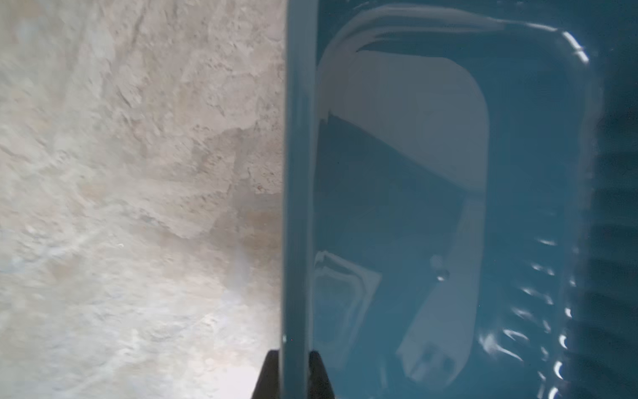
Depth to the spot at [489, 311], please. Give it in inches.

The depth is 6.0 inches.

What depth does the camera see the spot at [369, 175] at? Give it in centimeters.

13.2 centimeters, roughly.

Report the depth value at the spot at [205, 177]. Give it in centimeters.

I'd estimate 12.5 centimeters.

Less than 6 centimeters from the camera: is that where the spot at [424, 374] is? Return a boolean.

false

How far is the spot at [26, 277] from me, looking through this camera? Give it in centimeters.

Maybe 11.5 centimeters.

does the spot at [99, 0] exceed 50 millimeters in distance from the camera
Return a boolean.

true

